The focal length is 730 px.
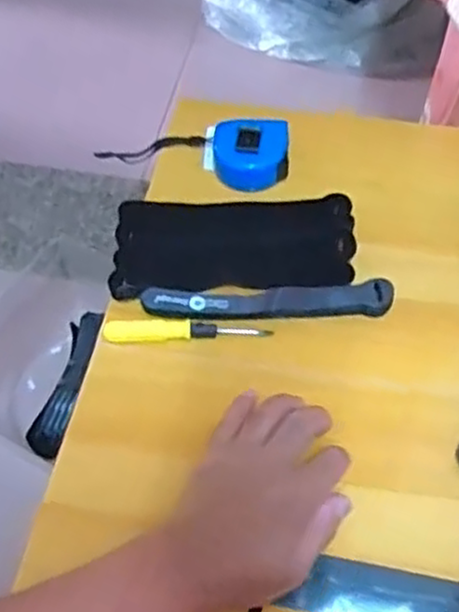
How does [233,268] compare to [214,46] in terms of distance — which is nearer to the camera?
[233,268]

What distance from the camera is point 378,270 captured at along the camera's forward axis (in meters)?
0.595

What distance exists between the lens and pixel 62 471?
0.517 metres

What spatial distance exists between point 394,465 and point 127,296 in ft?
0.815

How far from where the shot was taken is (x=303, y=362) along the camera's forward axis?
1.835 feet

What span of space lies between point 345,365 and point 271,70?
116.1cm

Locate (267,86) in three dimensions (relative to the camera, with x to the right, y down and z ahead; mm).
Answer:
(84, -481, 1582)

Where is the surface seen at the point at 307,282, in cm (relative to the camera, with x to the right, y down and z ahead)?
(6.4, -1.9, 59.2)

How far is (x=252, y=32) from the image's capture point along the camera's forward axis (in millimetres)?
1517

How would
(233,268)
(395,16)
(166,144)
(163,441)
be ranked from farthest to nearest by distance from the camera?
1. (395,16)
2. (166,144)
3. (233,268)
4. (163,441)

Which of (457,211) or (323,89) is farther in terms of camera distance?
(323,89)

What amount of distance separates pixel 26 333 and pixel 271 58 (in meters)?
0.788

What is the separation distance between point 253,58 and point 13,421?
0.929 m

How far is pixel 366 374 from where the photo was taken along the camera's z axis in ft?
1.811

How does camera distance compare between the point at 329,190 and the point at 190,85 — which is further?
the point at 190,85

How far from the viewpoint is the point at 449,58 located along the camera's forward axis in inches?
35.61

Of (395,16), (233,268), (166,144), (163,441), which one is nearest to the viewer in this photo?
(163,441)

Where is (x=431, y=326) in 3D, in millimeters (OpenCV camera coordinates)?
(161, 17, 571)

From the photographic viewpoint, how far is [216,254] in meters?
0.617

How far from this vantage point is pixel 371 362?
55.8cm

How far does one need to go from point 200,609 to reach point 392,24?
1.338 m

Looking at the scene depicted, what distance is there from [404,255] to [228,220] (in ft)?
0.504

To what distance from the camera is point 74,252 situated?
1256mm
